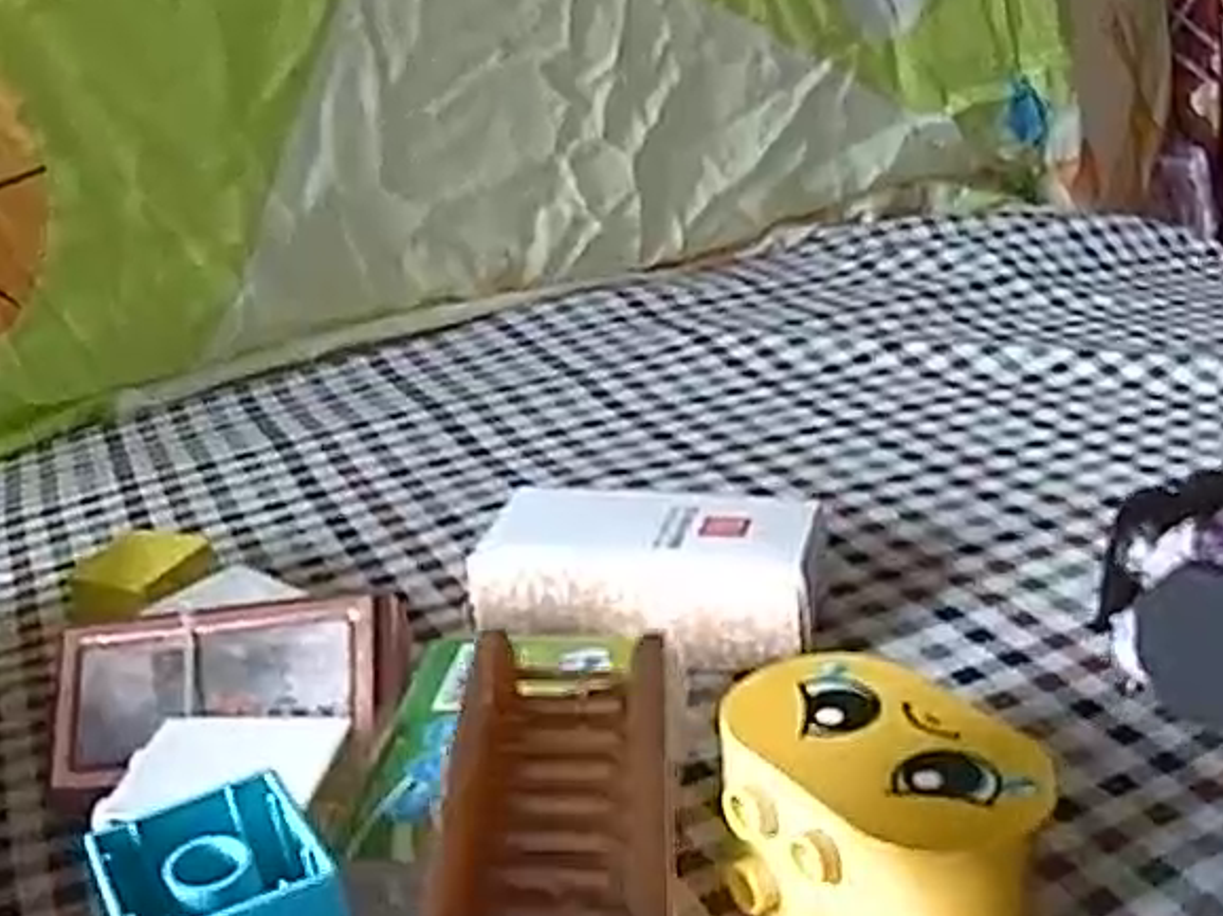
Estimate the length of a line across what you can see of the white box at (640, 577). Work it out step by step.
Physical size ≈ 7.8 cm
Edge pixels: (468, 570), (817, 586)
Size in pixels = √((817 - 468)² + (586 - 570)²) = 349 px
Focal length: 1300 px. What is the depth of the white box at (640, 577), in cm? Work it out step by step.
Distance = focal length · physical size / size in pixels = 1300 · 7.8 / 349 = 29.1 cm
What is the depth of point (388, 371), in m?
0.51
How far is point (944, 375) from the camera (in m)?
0.44
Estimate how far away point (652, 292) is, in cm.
54.8
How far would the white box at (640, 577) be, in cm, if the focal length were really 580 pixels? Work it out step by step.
Distance = focal length · physical size / size in pixels = 580 · 7.8 / 349 = 13.0 cm
